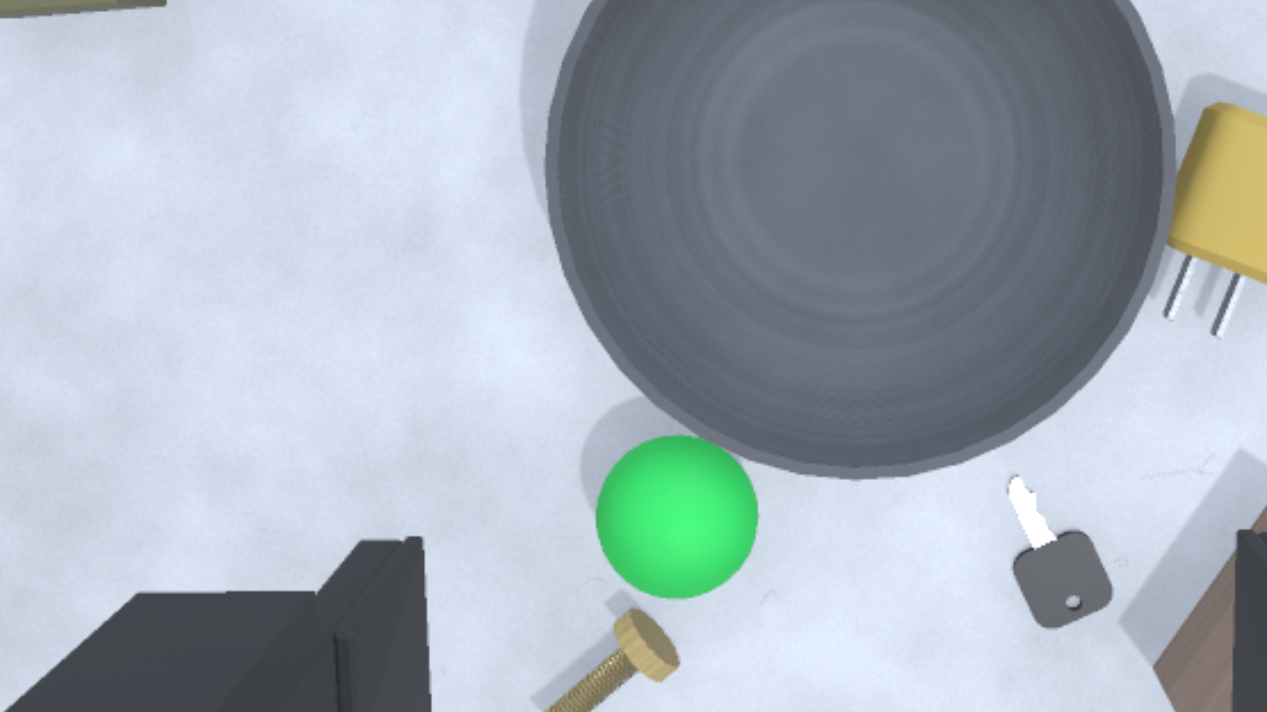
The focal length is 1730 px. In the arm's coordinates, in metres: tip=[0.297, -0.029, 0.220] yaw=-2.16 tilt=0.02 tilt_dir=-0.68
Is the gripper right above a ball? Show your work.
Ball: at (676, 516)
Spot straight below the gripper: (823, 264)
Error right in the picture ≈ -0.035 m
Error up in the picture ≈ -0.054 m
Picture right, in the arm's axes = (cos(yaw), sin(yaw)) = (cos(-2.16), sin(-2.16)) = (-0.556, -0.831)
Picture up, in the arm's axes = (-sin(yaw), cos(yaw)) = (0.831, -0.556)
Move = error right × picture right + error up × picture up = -0.035 × (-0.556, -0.831) + (-0.054) × (0.831, -0.556) = (-0.025, 0.059) m
Goal = tip + move = (0.297, -0.029) + (-0.025, 0.059) = (0.272, 0.030) m
Distance to move = √((-0.025)² + 0.059²) = 0.064 m
Lined up (within 0.02 m)? 0.064 ≥ 0.02, so no
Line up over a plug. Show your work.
Plug: at (1247, 199)
Spot straight below the gripper: (823, 264)
Error right in the picture ≈ 0.100 m
Error up in the picture ≈ 0.018 m
Picture right, in the arm's axes = (cos(yaw), sin(yaw)) = (cos(-2.16), sin(-2.16)) = (-0.556, -0.831)
Picture up, in the arm's axes = (-sin(yaw), cos(yaw)) = (0.831, -0.556)
Move = error right × picture right + error up × picture up = 0.100 × (-0.556, -0.831) + 0.018 × (0.831, -0.556) = (-0.041, -0.093) m
Goal = tip + move = (0.297, -0.029) + (-0.041, -0.093) = (0.256, -0.122) m
Distance to move = √((-0.041)² + (-0.093)²) = 0.102 m
Lined up already (within 0.02 m)? 0.102 ≥ 0.02, so no
